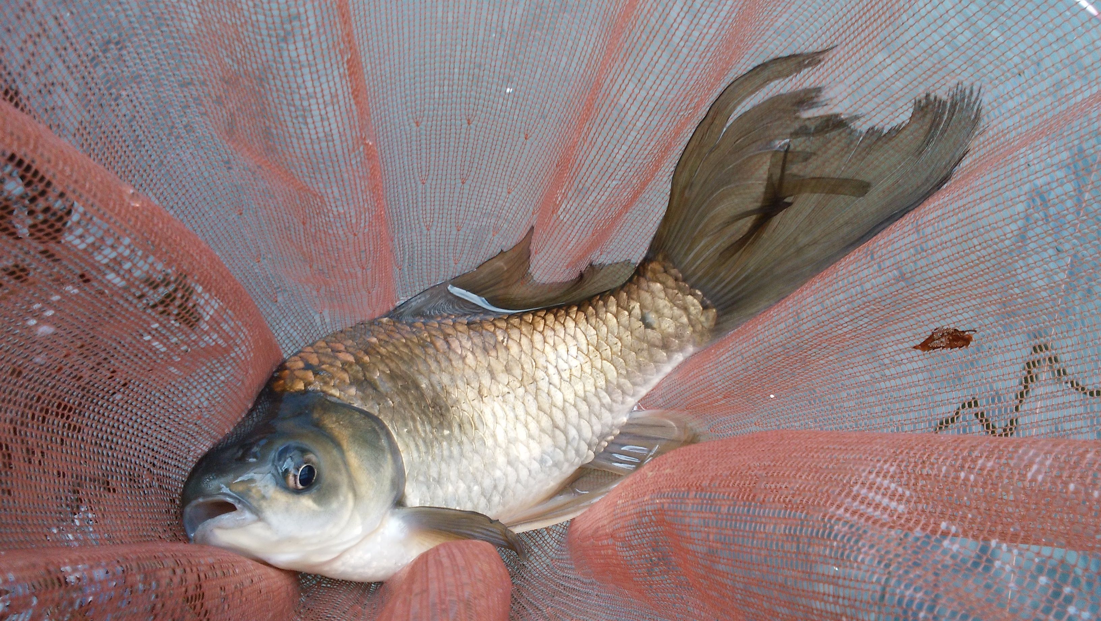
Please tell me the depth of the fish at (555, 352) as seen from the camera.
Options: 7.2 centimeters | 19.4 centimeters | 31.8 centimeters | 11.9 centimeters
31.8 centimeters
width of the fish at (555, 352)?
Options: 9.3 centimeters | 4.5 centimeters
9.3 centimeters
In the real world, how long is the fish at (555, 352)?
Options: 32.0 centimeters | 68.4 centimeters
32.0 centimeters
